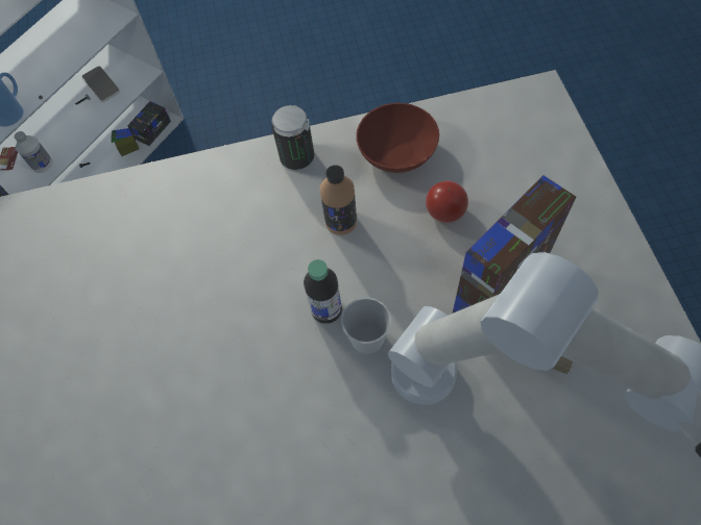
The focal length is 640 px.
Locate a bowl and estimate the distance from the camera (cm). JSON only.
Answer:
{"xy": [397, 136], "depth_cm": 128.1}

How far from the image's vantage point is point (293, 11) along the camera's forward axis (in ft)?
8.017

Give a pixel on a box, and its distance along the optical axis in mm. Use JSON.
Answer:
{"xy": [513, 242], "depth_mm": 907}

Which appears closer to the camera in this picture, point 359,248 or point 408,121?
point 359,248

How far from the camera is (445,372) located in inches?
40.18

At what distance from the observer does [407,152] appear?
4.143 feet

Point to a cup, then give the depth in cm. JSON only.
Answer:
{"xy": [366, 324], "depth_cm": 109.9}

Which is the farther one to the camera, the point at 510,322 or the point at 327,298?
the point at 327,298

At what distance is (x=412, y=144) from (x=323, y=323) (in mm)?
414

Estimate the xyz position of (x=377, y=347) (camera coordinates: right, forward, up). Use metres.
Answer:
(0.043, 1.047, -0.139)

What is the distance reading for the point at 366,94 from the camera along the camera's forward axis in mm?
2231

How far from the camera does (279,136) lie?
3.867 ft

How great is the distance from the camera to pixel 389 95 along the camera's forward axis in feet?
7.291

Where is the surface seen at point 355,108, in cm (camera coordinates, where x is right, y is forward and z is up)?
(1.6, 220.3, 53.1)

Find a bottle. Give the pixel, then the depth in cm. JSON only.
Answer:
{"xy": [322, 292], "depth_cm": 100.3}

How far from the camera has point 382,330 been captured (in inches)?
42.48

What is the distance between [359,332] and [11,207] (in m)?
0.755

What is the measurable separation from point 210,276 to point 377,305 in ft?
1.076

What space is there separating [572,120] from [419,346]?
0.657 metres

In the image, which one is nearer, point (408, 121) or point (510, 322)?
point (510, 322)

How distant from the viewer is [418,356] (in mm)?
894
